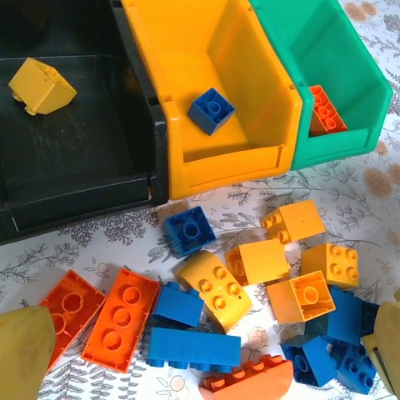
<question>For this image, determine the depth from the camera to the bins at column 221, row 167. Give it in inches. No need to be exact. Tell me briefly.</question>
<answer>It's 10 inches away.</answer>
